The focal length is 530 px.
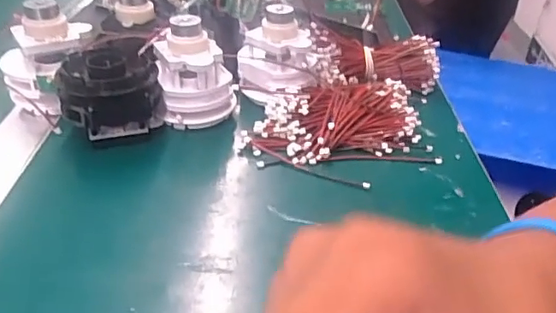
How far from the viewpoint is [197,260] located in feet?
1.090

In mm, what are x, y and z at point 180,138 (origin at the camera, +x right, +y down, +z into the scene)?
(-77, -14, 451)

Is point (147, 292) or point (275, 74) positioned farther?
point (275, 74)

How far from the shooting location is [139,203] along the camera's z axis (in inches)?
14.92

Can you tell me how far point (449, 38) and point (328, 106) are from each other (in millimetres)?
703

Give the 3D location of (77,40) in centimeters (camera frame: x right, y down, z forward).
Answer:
(-15.4, -9.1, 44.9)

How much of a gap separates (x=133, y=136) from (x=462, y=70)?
0.706 meters

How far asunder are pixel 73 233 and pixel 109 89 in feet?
0.337

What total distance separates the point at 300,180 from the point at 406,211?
8.2 cm

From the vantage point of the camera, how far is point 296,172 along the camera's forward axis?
0.409 meters

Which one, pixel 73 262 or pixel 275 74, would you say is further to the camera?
pixel 275 74

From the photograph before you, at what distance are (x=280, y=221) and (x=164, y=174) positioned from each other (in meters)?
0.100

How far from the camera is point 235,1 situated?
2.245 feet

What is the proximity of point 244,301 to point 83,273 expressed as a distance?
0.315 ft

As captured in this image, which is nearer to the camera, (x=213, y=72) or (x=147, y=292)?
(x=147, y=292)

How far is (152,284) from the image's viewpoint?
31.7 cm

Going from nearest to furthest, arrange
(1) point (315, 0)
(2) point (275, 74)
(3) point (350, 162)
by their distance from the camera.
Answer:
1. (3) point (350, 162)
2. (2) point (275, 74)
3. (1) point (315, 0)

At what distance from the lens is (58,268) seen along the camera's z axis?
333 mm

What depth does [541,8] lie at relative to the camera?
2.234 m

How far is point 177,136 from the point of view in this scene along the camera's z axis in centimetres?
45.2

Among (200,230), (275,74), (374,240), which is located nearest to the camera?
(374,240)

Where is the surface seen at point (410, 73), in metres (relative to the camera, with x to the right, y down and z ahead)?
(0.130, -0.082, 0.512)

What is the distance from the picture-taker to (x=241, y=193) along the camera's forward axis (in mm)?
385
